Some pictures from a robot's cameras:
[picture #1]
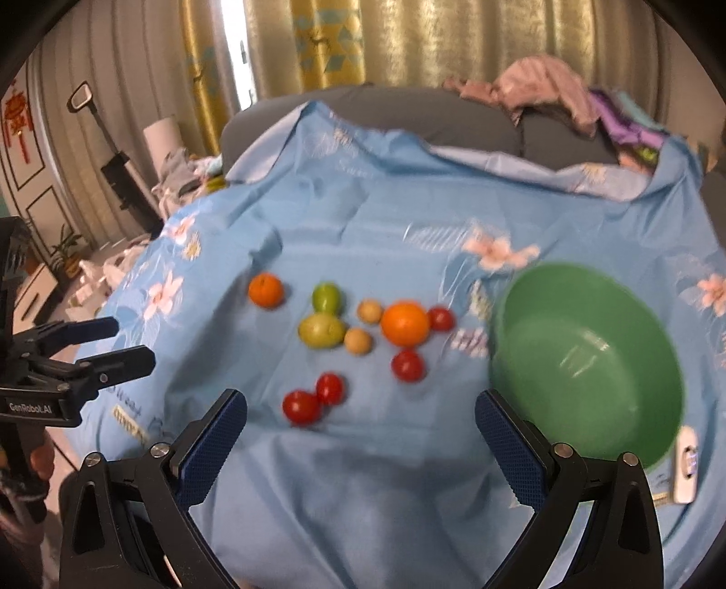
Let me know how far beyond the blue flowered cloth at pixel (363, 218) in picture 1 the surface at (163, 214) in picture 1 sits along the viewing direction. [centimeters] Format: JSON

{"result_cm": 23.7}

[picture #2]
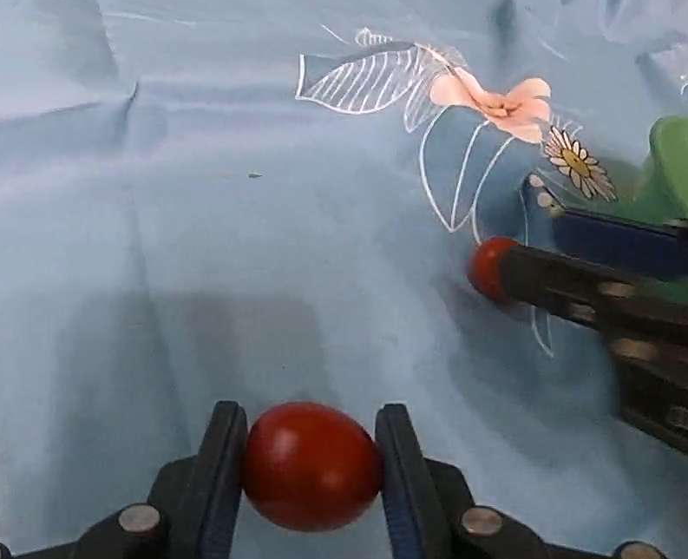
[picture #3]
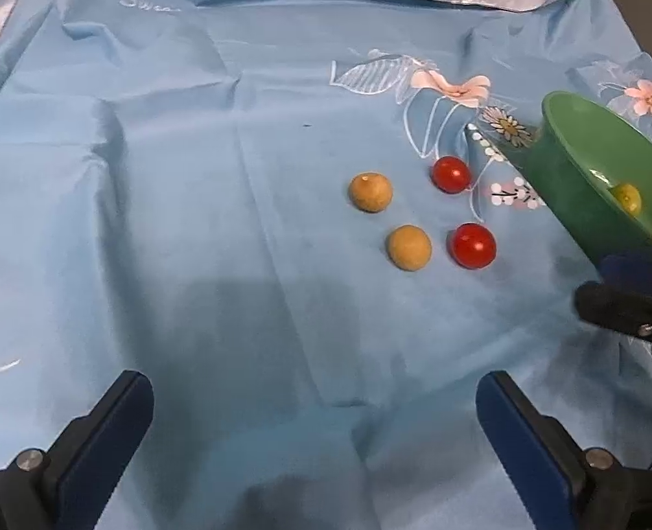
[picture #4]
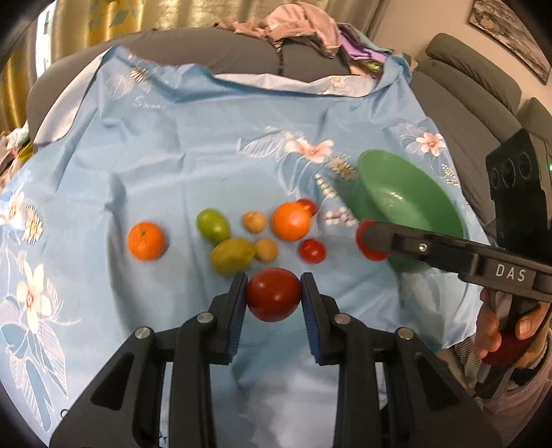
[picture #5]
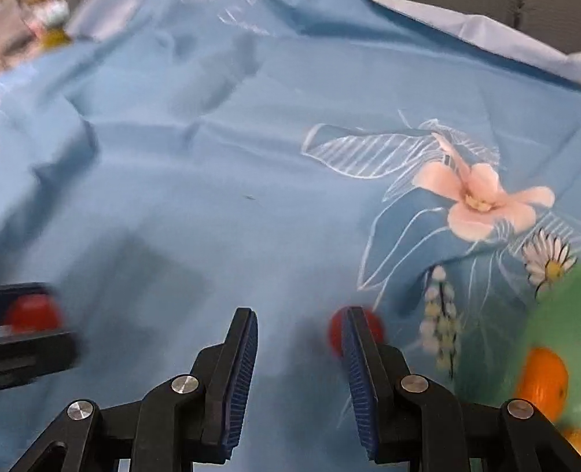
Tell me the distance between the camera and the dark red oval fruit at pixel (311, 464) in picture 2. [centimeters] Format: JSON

{"result_cm": 10.0}

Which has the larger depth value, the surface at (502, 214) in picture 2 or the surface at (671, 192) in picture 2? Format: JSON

{"result": "surface at (502, 214) in picture 2"}

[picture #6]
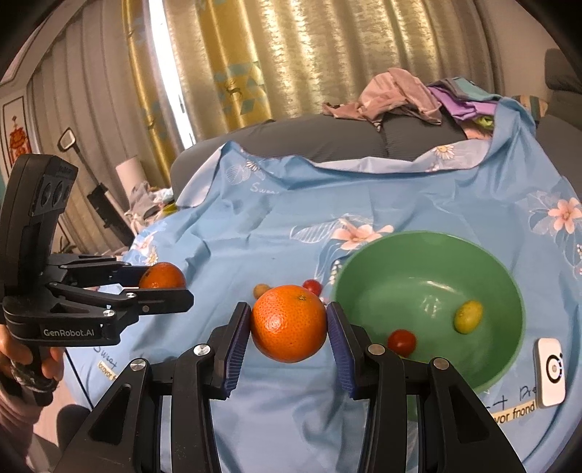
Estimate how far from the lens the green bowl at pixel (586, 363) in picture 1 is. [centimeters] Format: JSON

{"result_cm": 21.7}

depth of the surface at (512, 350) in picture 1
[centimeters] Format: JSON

{"result_cm": 23.2}

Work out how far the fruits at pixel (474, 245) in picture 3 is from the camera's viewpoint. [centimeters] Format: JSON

{"result_cm": 23.4}

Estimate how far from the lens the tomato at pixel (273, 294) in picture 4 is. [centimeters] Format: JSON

{"result_cm": 10.3}

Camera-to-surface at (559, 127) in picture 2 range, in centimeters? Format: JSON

{"result_cm": 35.5}

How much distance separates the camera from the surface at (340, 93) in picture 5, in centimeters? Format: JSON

{"result_cm": 31.5}

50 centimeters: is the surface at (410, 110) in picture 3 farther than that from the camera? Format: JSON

{"result": false}

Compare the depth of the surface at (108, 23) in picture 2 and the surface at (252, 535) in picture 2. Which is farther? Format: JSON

{"result": "surface at (108, 23) in picture 2"}

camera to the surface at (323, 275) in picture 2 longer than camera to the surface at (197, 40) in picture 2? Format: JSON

{"result": false}

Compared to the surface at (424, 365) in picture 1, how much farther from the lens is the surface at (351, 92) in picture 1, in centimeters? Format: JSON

{"result_cm": 28.2}

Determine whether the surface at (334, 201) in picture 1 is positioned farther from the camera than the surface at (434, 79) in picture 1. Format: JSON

{"result": false}

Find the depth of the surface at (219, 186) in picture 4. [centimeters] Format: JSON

{"result_cm": 28.3}

